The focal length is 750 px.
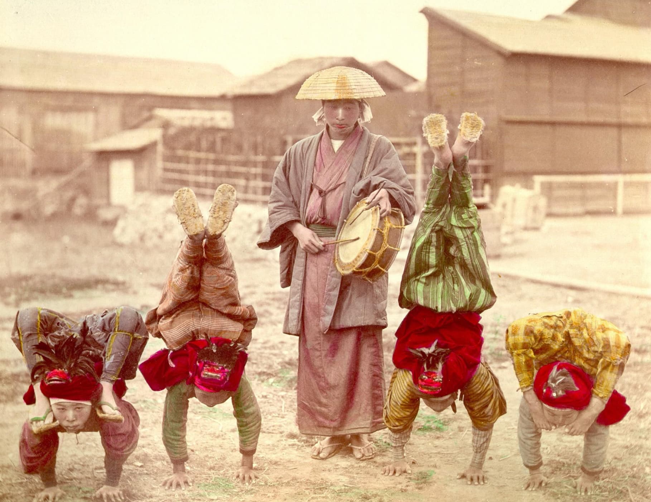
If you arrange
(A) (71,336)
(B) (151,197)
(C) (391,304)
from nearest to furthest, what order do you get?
(A) (71,336) → (C) (391,304) → (B) (151,197)

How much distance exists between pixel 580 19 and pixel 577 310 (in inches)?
237

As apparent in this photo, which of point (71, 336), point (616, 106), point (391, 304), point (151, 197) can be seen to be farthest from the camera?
point (151, 197)

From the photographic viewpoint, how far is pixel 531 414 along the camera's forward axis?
3955 mm

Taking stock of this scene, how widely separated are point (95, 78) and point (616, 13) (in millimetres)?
7087

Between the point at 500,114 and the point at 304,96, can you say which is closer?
the point at 304,96

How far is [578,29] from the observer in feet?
29.5

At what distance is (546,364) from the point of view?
12.9 ft

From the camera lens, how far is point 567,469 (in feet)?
14.6

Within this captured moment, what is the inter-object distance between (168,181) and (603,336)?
373 inches

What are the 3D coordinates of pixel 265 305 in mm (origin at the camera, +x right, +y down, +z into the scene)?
(-688, 622, 8555)

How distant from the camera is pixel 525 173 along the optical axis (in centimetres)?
1070

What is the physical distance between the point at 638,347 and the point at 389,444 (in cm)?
342

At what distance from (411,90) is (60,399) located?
782 centimetres

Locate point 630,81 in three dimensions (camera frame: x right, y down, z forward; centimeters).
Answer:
(408, -227, 999)

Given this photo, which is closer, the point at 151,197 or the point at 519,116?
the point at 519,116

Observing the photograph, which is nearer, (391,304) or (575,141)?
(391,304)

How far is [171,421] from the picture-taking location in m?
4.10

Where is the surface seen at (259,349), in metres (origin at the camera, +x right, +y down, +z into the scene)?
(-0.61, 0.91, 6.88)

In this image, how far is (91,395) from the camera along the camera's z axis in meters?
3.86

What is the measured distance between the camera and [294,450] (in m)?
4.85

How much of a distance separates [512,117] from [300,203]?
6675mm

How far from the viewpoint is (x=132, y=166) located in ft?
40.8
